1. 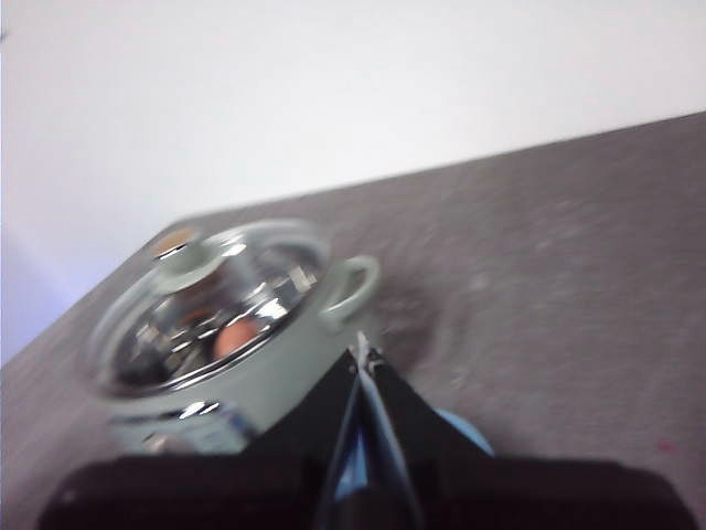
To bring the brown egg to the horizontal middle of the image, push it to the right.
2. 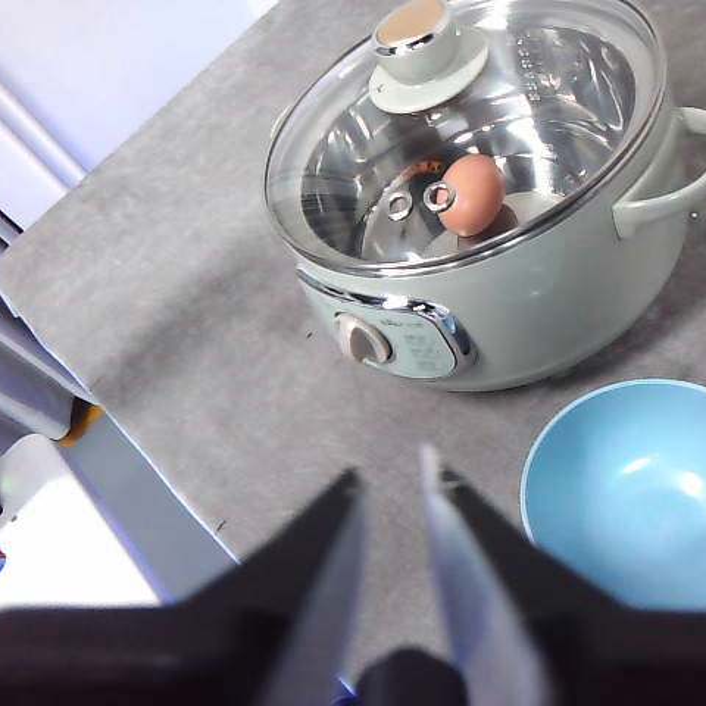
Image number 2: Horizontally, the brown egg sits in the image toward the right.
